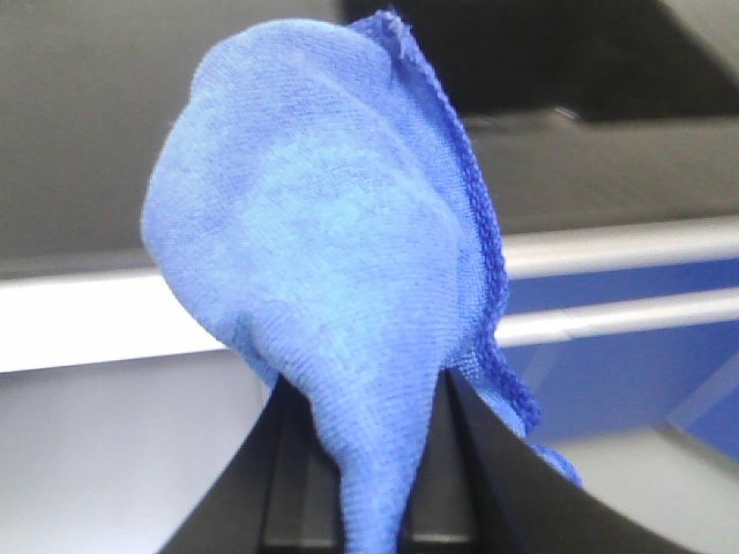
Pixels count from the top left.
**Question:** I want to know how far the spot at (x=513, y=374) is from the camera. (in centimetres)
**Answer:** Around 13.8 cm

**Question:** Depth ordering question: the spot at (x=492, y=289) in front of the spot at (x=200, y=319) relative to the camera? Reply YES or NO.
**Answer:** NO

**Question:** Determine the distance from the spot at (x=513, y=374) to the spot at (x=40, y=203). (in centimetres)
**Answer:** Around 46.3 cm

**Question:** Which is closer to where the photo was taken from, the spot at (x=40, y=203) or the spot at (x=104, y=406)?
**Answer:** The spot at (x=40, y=203)

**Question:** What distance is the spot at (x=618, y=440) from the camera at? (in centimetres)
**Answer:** Around 118.9 cm

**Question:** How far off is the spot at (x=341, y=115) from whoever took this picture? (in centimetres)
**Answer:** Around 12.0 cm

